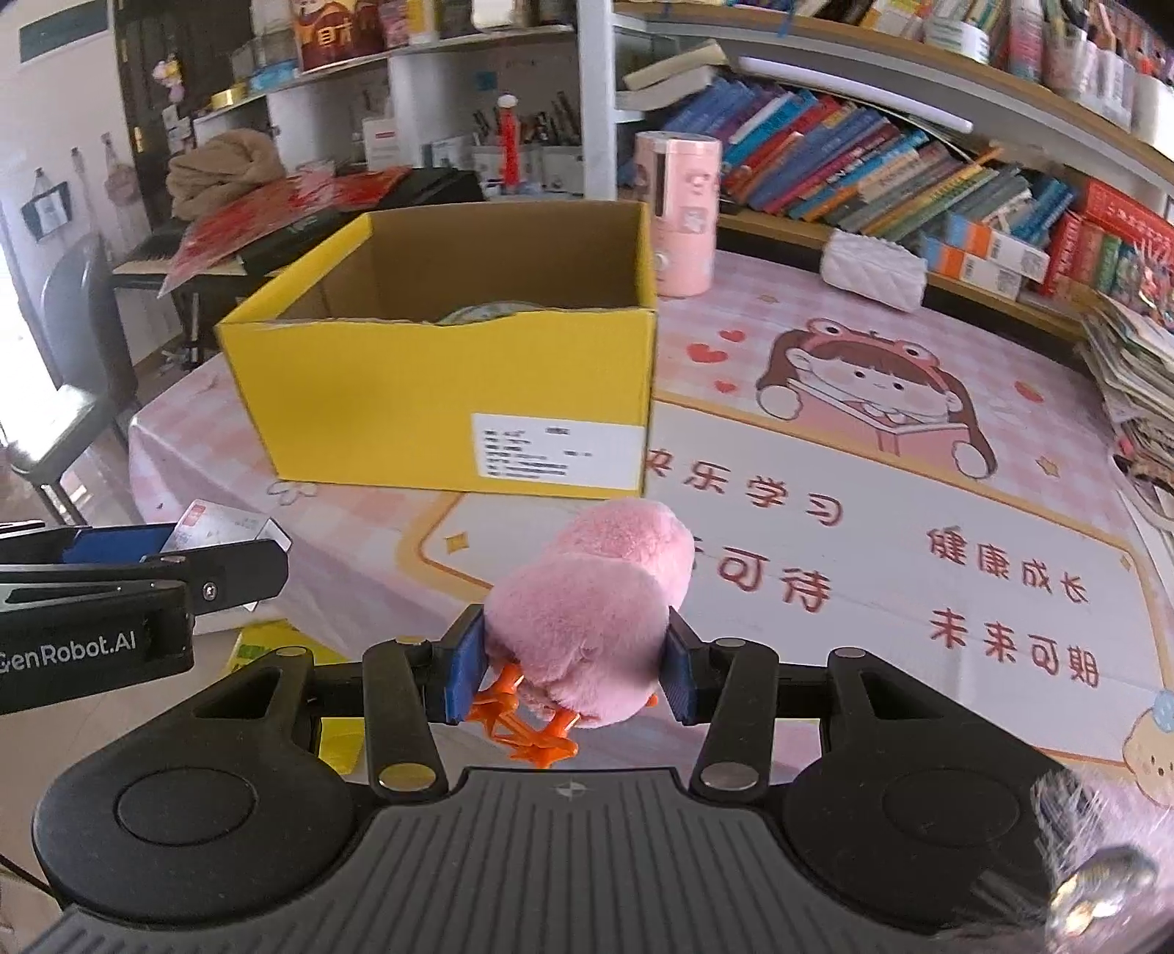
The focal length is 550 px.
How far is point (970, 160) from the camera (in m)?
0.449
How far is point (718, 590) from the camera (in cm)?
26.2
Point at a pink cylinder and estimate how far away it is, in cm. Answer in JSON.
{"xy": [679, 166], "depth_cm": 42.3}
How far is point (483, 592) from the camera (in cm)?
26.5
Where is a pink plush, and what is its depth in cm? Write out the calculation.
Pixel: (637, 531)
Edge pixels: (578, 516), (692, 566)
Size in pixels = √((692 − 578)² + (566 − 516)²) = 124 px
Physical size ≈ 3.6 cm
Distance = focal length × physical size ÷ size in pixels = 550 × 3.6 ÷ 124 = 16.0 cm
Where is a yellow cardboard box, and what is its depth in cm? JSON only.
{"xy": [352, 385], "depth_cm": 26.9}
